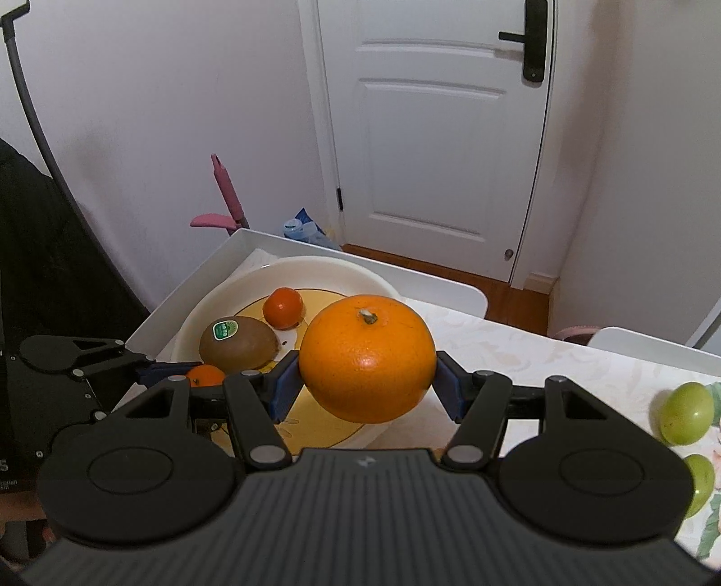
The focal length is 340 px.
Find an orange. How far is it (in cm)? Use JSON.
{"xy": [366, 359], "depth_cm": 11.2}
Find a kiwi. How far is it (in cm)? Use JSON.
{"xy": [234, 345], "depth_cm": 24.1}
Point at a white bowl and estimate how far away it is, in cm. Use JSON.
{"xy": [344, 277], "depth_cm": 30.9}
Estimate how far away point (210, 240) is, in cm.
89.7
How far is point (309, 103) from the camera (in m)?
1.125
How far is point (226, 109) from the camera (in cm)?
79.9
